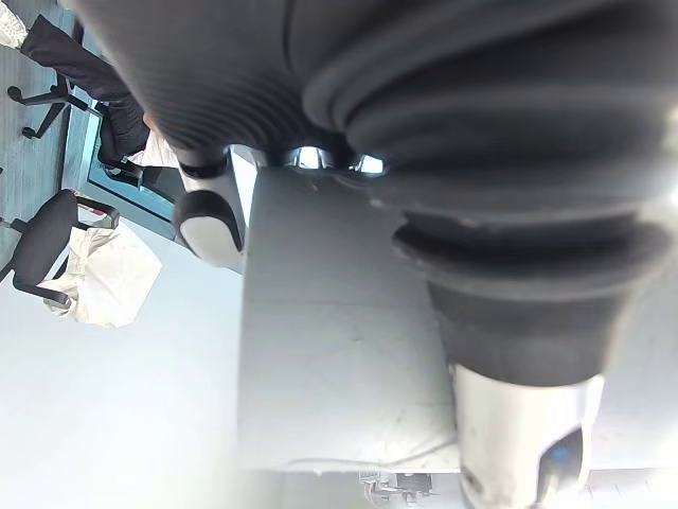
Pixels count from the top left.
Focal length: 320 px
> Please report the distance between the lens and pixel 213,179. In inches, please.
4.4 in
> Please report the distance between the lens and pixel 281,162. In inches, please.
3.8 in
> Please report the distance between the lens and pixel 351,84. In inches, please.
2.1 in
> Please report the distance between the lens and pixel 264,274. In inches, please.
3.1 in
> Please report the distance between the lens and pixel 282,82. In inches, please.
2.5 in
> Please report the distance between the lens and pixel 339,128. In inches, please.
2.6 in
